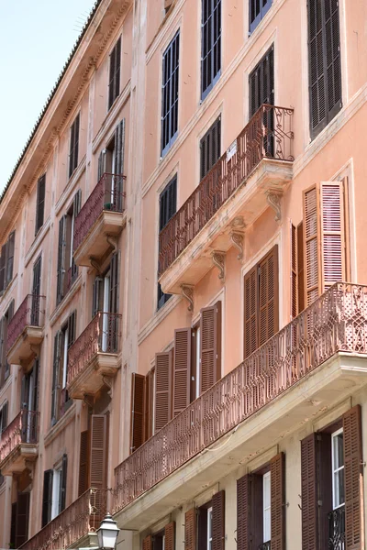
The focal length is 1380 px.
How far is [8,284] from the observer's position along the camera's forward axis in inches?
1887

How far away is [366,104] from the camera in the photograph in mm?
20641

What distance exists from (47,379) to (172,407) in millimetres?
12234

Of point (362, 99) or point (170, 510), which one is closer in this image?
point (362, 99)

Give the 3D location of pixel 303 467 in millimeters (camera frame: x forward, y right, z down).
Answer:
(20688, 1797, 2899)

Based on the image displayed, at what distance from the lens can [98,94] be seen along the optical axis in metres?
37.8

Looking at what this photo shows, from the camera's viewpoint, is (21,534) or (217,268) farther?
(21,534)

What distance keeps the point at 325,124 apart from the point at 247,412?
15.6 feet

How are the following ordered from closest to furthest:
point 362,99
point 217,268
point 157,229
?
point 362,99 → point 217,268 → point 157,229

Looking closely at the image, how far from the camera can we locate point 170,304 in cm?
2845

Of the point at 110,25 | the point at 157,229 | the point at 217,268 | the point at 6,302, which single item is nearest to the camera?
the point at 217,268

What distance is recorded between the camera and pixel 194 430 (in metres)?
24.1

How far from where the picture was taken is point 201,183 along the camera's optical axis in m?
25.8

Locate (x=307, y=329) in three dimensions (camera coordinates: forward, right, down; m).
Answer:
(20.06, 1.81, 0.79)

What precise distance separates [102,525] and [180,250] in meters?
8.49

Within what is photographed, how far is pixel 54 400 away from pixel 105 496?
7632mm

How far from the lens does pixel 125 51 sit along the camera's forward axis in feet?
117

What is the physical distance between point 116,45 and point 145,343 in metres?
10.3

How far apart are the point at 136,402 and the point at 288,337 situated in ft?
29.2

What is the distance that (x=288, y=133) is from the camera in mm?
23250

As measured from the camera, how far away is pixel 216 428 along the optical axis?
2309 centimetres

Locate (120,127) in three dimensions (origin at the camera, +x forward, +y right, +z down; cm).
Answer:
(3459, -158, -370)

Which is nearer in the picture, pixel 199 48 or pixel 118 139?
pixel 199 48
